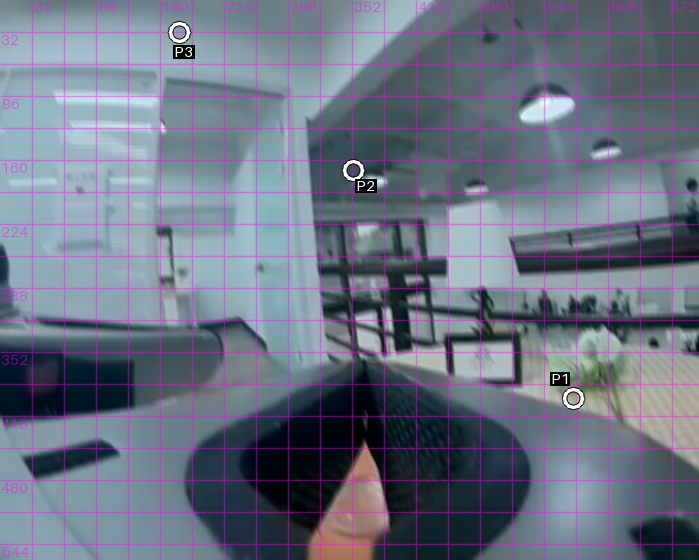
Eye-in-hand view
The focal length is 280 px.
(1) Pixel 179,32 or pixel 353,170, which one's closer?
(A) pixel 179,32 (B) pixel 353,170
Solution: (A) pixel 179,32
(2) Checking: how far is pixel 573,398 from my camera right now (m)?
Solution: 0.4 meters.
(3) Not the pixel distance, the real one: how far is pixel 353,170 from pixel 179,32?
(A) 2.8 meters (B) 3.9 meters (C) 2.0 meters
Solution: (B) 3.9 meters
